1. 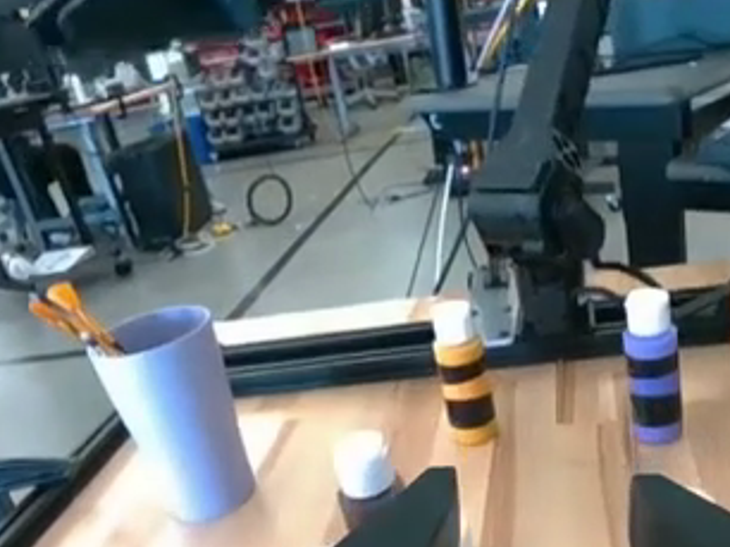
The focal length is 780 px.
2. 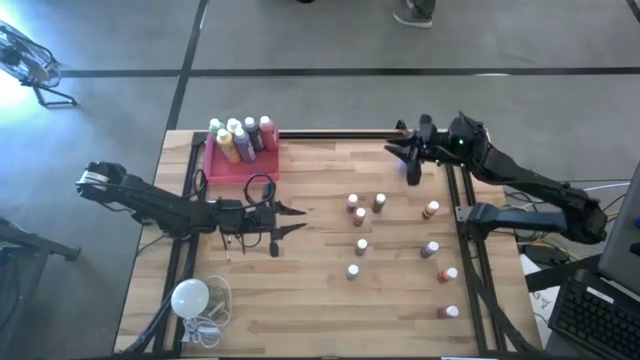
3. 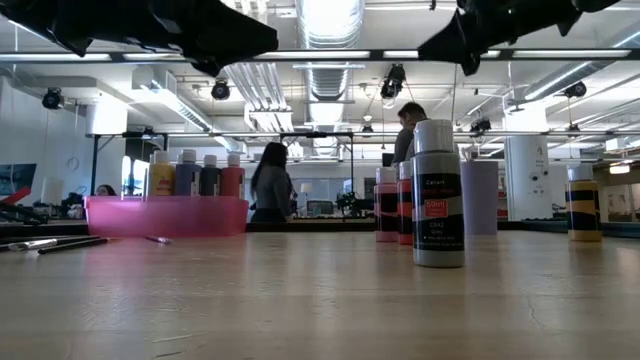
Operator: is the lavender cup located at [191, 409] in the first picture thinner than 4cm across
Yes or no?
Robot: no
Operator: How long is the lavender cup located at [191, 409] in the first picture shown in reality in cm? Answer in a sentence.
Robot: It's 14.2cm long.
